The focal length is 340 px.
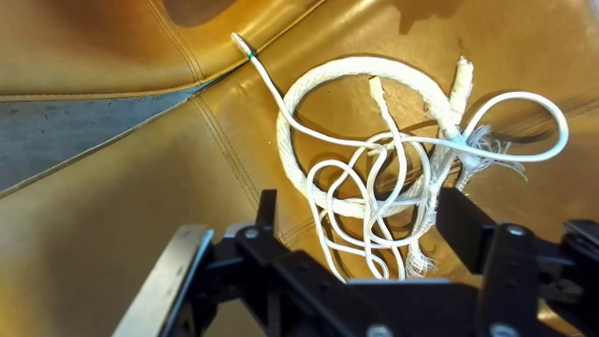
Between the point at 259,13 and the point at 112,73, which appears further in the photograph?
the point at 259,13

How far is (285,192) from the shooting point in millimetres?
428

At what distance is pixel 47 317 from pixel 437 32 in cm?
40.5

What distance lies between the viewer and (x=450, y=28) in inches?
13.19

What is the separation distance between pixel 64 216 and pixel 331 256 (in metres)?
0.285

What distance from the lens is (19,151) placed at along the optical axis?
458 millimetres

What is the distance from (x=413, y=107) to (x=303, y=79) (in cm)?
12.1

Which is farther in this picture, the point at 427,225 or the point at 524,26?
the point at 427,225

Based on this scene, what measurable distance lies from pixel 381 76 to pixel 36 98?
310mm

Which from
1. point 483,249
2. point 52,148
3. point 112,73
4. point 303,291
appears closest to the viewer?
point 303,291

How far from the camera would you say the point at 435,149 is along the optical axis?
1.199ft

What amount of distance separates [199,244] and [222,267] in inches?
0.44

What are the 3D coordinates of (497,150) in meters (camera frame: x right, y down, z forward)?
(0.205, -0.019, 0.354)

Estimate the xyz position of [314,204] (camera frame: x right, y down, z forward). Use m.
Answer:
(0.018, 0.044, 0.419)

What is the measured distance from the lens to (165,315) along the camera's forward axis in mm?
82

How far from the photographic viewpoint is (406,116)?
14.53 inches

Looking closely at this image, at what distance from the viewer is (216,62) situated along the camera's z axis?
0.387m

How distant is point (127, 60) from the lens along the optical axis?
1.071 ft

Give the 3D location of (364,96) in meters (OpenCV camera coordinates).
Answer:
(0.072, -0.079, 0.375)

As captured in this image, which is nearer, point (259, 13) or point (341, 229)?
point (259, 13)

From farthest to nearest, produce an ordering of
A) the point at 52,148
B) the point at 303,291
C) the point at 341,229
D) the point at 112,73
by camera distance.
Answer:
the point at 52,148, the point at 341,229, the point at 112,73, the point at 303,291

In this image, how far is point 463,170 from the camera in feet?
1.199

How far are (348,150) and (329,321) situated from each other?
0.332m
